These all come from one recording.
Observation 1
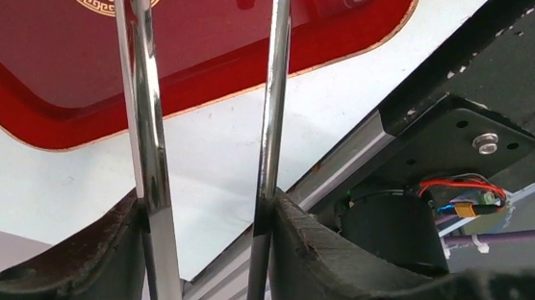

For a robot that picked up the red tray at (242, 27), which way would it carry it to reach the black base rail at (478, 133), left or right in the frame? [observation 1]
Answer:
right
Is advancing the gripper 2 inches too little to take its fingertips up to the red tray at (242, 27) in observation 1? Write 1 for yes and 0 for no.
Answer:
1
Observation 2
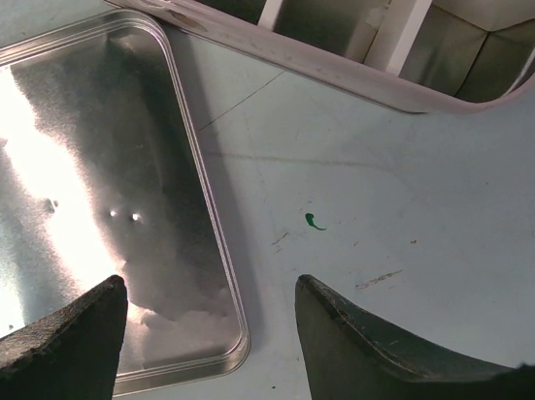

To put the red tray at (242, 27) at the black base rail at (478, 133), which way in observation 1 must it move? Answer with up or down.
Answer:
down
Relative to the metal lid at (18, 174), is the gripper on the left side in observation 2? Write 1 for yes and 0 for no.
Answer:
0
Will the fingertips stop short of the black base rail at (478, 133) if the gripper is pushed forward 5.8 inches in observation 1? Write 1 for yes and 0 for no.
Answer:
0
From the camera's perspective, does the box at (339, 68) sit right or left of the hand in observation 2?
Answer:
right
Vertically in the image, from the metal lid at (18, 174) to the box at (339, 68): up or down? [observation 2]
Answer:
up
